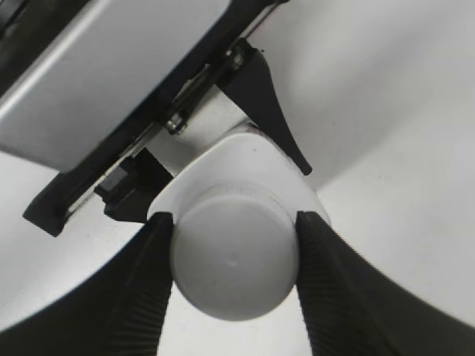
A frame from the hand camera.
- What is the separation between the fingertips and the round white cap at pixel (233, 256)?
- 1.9 centimetres
